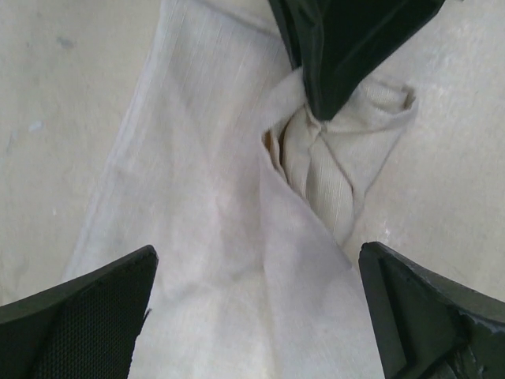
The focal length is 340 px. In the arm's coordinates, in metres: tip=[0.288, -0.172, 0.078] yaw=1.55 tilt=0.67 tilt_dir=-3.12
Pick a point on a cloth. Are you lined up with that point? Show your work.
Cloth: pixel (258, 304)
Spot straight below the gripper: (268, 227)
Offset right in the picture ≈ -0.009 m
Offset up in the picture ≈ -0.061 m
Picture right, in the arm's axes = (cos(yaw), sin(yaw)) = (cos(1.55), sin(1.55)) = (0.021, 1.000)
Picture up, in the arm's axes = (-sin(yaw), cos(yaw)) = (-1.000, 0.021)
Move = offset right · picture right + offset up · picture up = -0.009 · (0.021, 1.000) + (-0.061) · (-1.000, 0.021) = (0.061, -0.010) m
Target = tip + move = (0.288, -0.172) + (0.061, -0.010) = (0.349, -0.182) m
Length of the move = √(0.061² + (-0.010)²) = 0.062 m
Lined up (within 0.02 m)? 0.062 ≥ 0.02, so no
